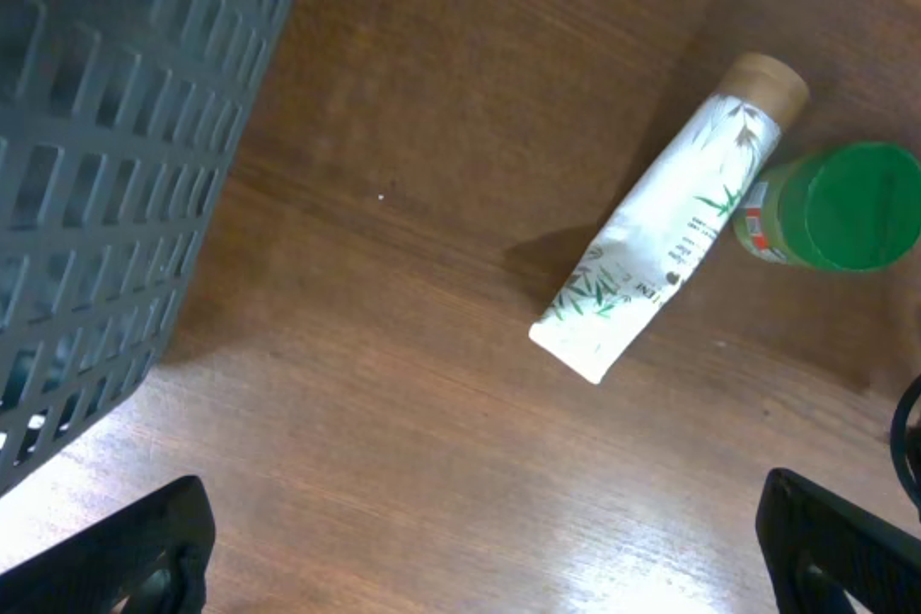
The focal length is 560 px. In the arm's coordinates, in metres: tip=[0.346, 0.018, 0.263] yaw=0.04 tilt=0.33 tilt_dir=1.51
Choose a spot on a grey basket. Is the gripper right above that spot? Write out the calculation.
Grey basket: pixel (99, 87)
Going straight down, the gripper lands at: (472, 307)
Gap right in the image ≈ -0.122 m
Gap up in the image ≈ 0.093 m
Image right, in the arm's axes = (cos(yaw), sin(yaw)) = (cos(0.04), sin(0.04)) = (0.999, 0.040)
Image up, in the arm's axes = (-sin(yaw), cos(yaw)) = (-0.040, 0.999)
Move = gap right · image right + gap up · image up = -0.122 · (0.999, 0.040) + 0.093 · (-0.040, 0.999) = (-0.126, 0.088) m
Target = tip + move = (0.346, 0.018) + (-0.126, 0.088) = (0.220, 0.106) m
Distance to move = √((-0.126)² + 0.088²) = 0.154 m
Lined up (within 0.02 m)? 0.154 ≥ 0.02, so no
